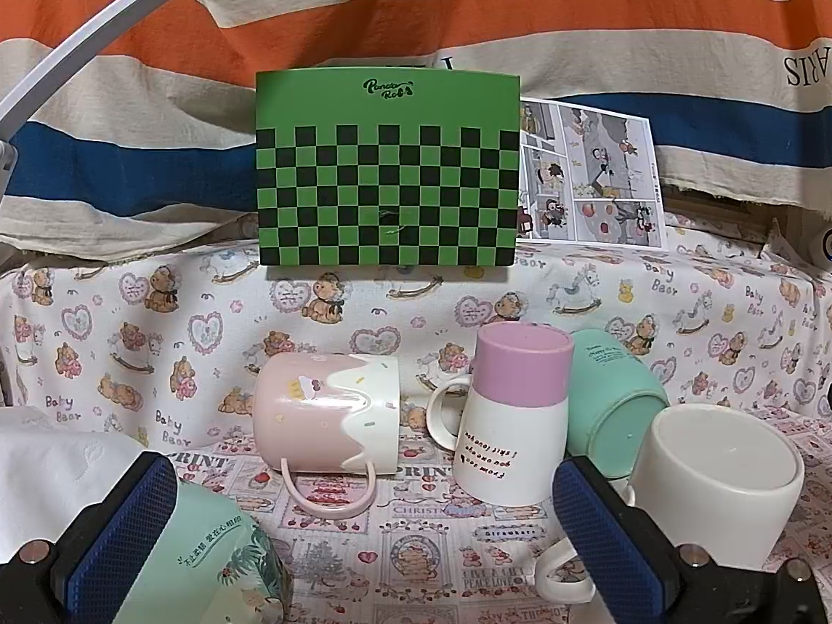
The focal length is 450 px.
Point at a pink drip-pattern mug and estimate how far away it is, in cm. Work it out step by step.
Position in the image: (324, 420)
Edge pixels: (254, 434), (398, 438)
Apparent size = √((398 - 254)² + (438 - 434)²) = 144 px
Real size ≈ 9.0 cm
Depth = focal length × real size / apparent size = 450 × 9.0 / 144 = 28.1 cm
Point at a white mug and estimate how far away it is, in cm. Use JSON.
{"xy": [720, 489], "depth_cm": 10.1}
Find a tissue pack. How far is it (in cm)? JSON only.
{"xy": [190, 606], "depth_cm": 14.2}
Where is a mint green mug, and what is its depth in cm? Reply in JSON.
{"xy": [611, 398], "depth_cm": 25.5}
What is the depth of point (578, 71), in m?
0.38
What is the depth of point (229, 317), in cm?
31.7
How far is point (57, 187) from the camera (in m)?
0.29
